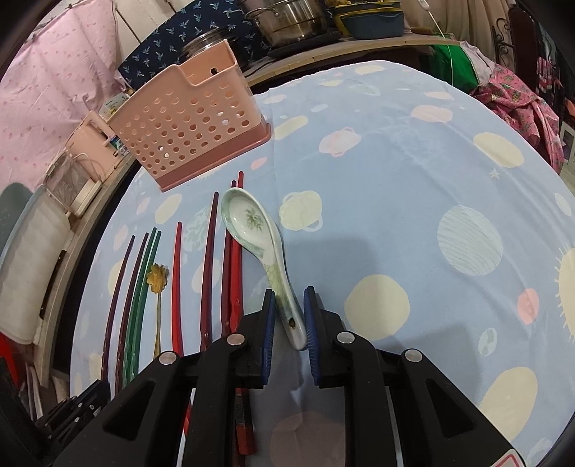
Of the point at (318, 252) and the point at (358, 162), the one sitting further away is the point at (358, 162).
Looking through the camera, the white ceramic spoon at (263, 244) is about 5.8 in away.
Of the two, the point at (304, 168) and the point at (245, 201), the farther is the point at (304, 168).
